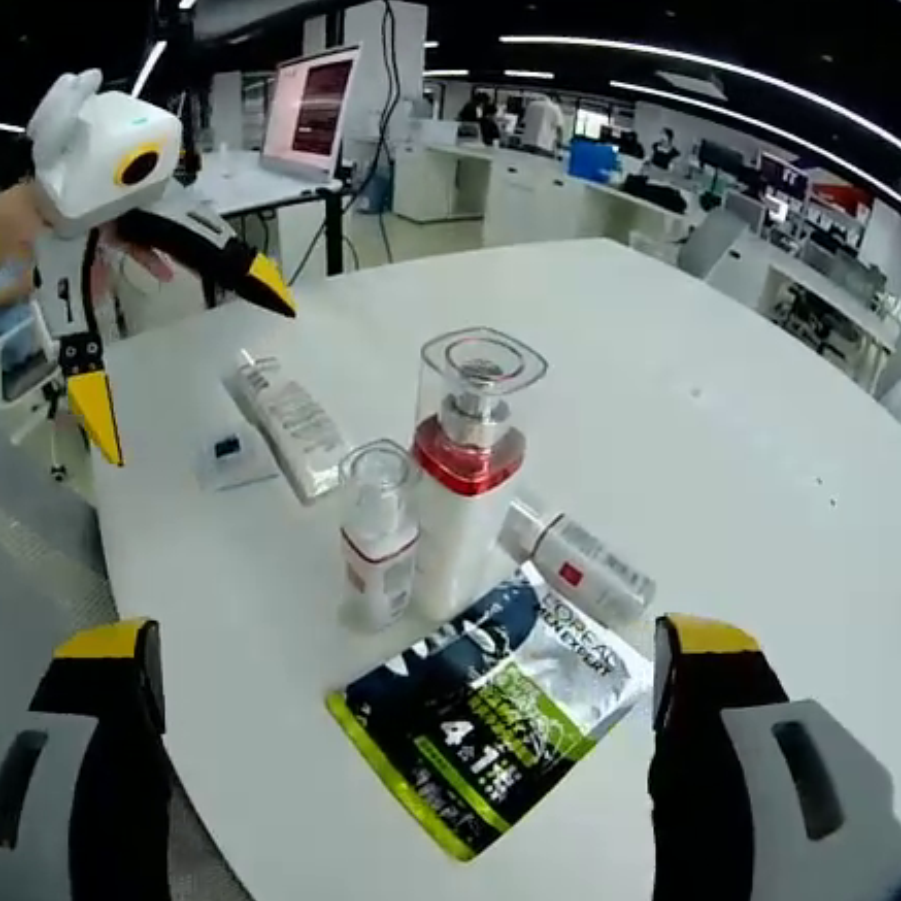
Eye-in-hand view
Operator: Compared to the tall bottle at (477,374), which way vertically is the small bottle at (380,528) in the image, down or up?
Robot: down
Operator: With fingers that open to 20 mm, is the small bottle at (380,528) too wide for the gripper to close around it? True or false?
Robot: true
